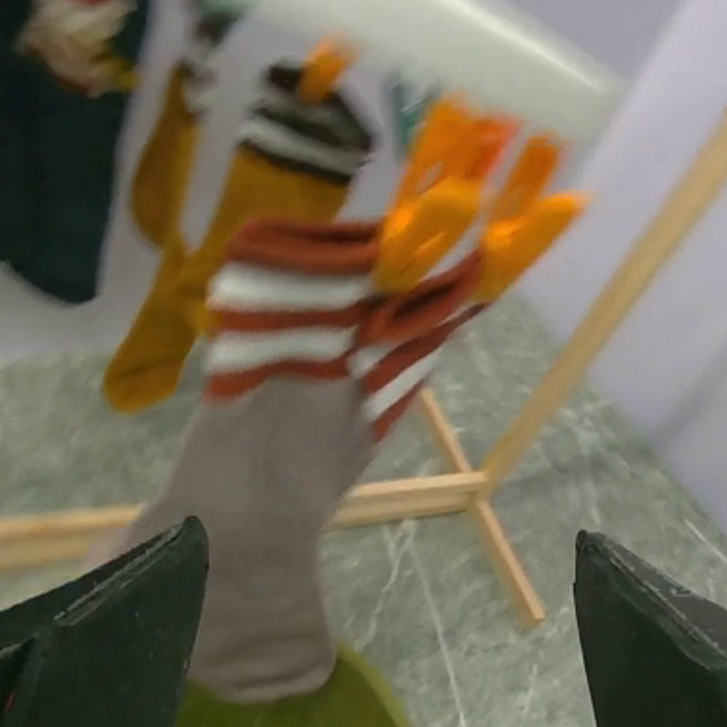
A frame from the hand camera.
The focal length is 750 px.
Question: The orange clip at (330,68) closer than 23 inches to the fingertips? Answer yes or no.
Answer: Yes

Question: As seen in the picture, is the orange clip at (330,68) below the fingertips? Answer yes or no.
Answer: No

